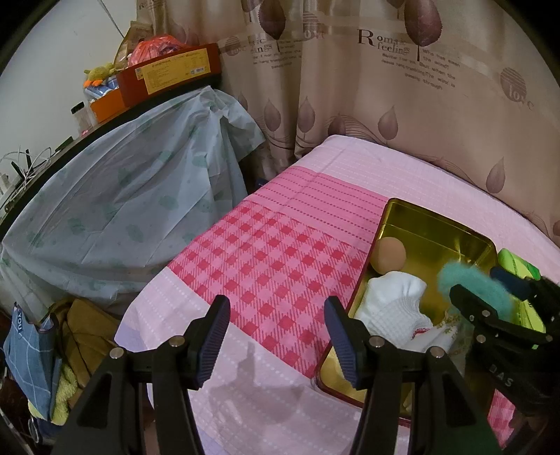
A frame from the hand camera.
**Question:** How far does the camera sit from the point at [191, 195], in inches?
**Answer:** 25.3

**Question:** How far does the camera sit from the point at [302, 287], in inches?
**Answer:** 9.1

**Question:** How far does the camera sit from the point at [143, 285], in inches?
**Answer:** 24.3

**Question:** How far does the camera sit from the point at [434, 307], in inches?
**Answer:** 7.4

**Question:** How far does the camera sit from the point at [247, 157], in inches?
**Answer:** 32.6

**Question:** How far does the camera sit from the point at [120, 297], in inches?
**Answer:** 22.0

